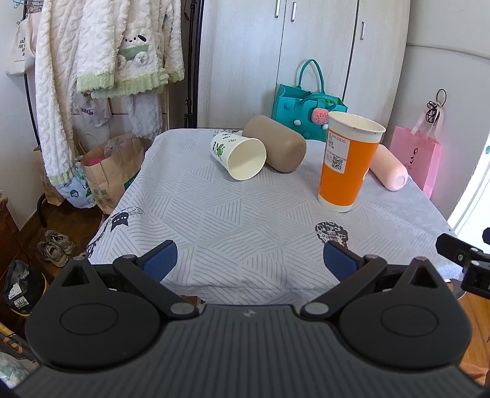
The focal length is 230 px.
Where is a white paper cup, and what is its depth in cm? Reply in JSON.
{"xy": [240, 156], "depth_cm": 34.7}
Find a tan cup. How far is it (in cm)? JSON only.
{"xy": [276, 147], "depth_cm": 35.8}
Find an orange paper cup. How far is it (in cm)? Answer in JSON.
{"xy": [348, 162], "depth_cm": 26.7}
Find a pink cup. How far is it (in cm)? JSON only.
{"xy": [390, 171], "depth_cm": 36.9}
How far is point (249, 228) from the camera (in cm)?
27.0
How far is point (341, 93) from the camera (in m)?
0.964
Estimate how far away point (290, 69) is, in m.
0.885
